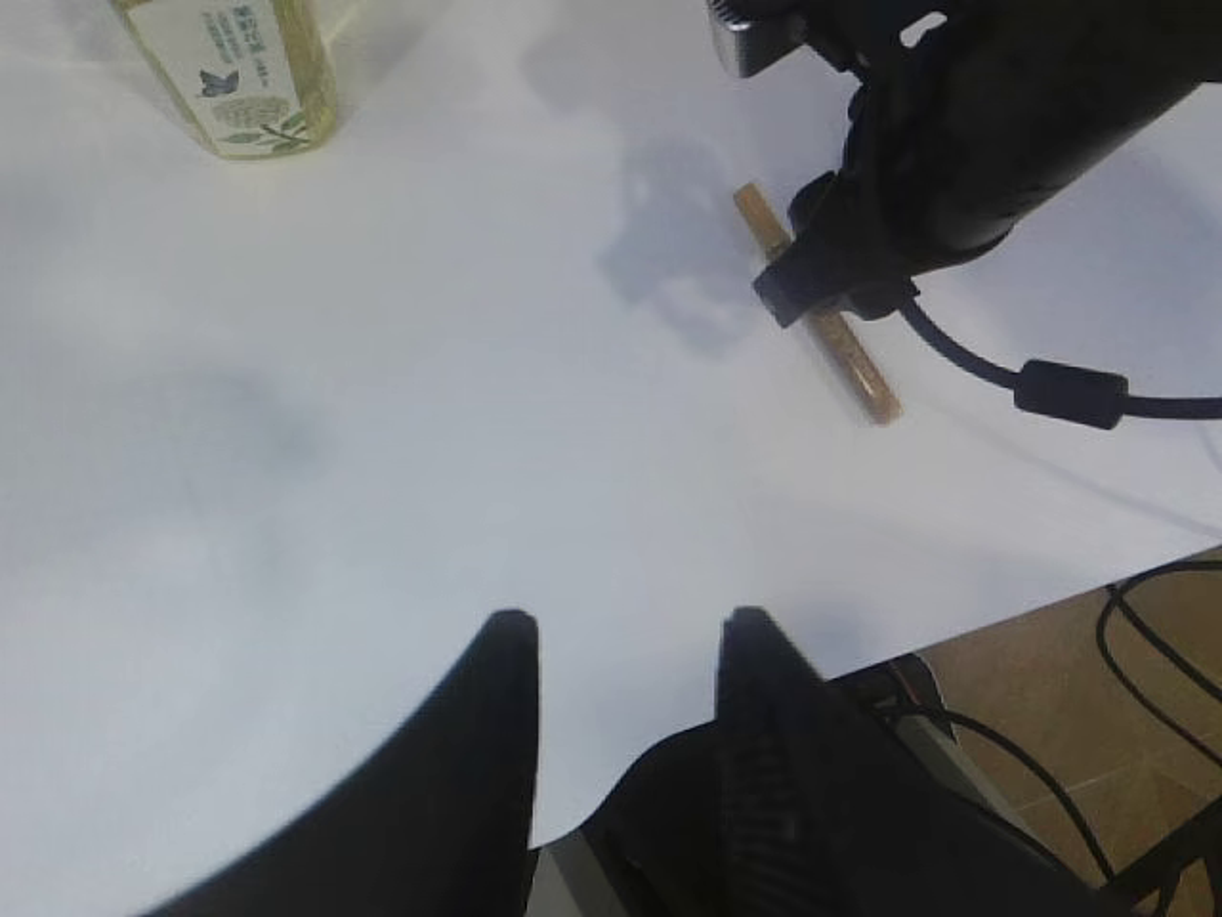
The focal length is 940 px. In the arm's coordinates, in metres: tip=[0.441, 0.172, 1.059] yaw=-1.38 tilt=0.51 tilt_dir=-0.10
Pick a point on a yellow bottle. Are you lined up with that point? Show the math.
Yellow bottle: pixel (243, 67)
Where the gripper would land: (511, 579)
Error right in the picture ~ -0.103 m
Error up in the picture ~ 0.184 m
Picture right, in the arm's axes = (cos(yaw), sin(yaw)) = (cos(-1.38), sin(-1.38)) = (0.190, -0.982)
Picture up, in the arm's axes = (-sin(yaw), cos(yaw)) = (0.982, 0.190)
Move = error right * picture right + error up * picture up = -0.103 * (0.190, -0.982) + 0.184 * (0.982, 0.190) = (0.161, 0.136) m
Target = tip + move = (0.441, 0.172) + (0.161, 0.136) = (0.602, 0.308) m
Distance to move = sqrt(0.161**2 + 0.136**2) = 0.211 m
Lined up (within 0.02 m)? 0.211 >= 0.02, so no
